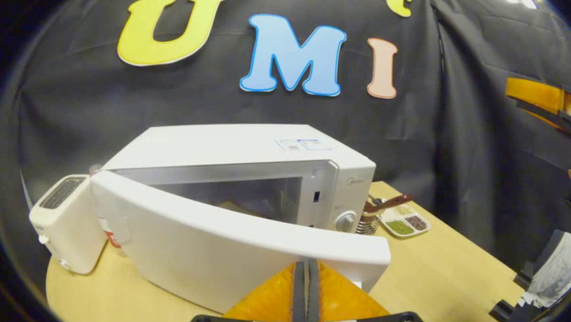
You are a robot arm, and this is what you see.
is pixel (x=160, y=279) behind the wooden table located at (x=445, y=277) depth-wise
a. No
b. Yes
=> a
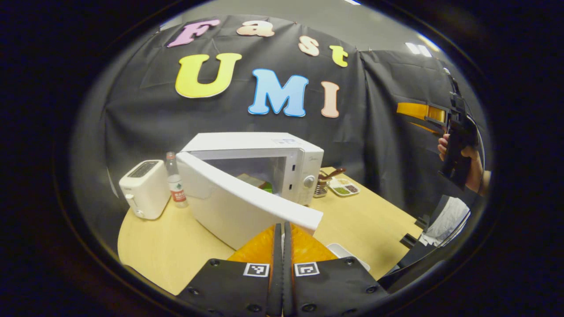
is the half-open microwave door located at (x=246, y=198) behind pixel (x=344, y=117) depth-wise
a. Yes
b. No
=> b
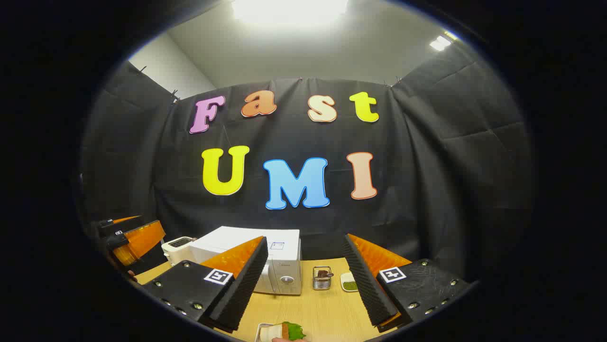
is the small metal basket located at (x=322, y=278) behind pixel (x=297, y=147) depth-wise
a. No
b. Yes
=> a
